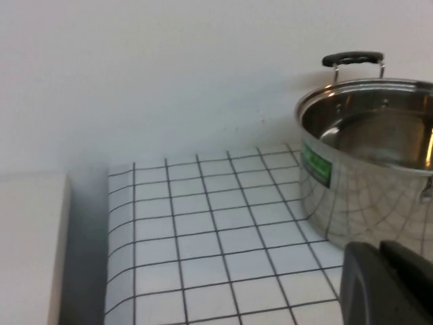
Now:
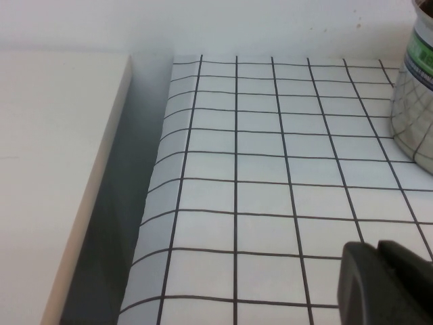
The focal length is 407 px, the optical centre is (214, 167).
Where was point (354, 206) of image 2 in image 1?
[286, 294]
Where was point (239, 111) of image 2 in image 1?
[175, 215]
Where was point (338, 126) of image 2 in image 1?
[262, 216]
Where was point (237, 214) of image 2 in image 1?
[188, 322]
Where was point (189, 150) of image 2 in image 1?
[136, 265]
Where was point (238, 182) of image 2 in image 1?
[185, 290]
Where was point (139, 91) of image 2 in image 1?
[80, 202]
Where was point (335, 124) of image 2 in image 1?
[260, 214]
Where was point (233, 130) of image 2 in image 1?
[173, 236]
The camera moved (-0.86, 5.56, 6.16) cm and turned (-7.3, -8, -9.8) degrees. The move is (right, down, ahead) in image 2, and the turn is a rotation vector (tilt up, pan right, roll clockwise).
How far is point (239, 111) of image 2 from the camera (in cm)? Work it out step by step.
Same point in image 1: (175, 215)
Lens distortion: small
With the camera's turn undone = (175, 215) rotated by (7.3, 8, 9.8) degrees = (229, 161)
Shift in y = 161 - 111 = 50 px
Pixels from centre = 161 - 167 = -6 px
Depth = (focal length * move down - pixels from centre * move ahead) / shift = (407 * 5.56 - (-6) * 6.16) / 50 = (2262.92 - (-36.96)) / 50 = 2299.88 / 50 = 46.0 cm
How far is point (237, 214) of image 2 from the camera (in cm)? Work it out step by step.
Same point in image 1: (188, 322)
Lens distortion: small
With the camera's turn undone = (188, 322) rotated by (7.3, 8, 9.8) degrees = (224, 263)
Shift in y = 263 - 214 = 49 px
Pixels from centre = 263 - 167 = 96 px
Depth = (focal length * move down - pixels from centre * move ahead) / shift = (407 * 5.56 - 96 * 6.16) / 49 = (2262.92 - 591.36) / 49 = 1671.56 / 49 = 34.1 cm
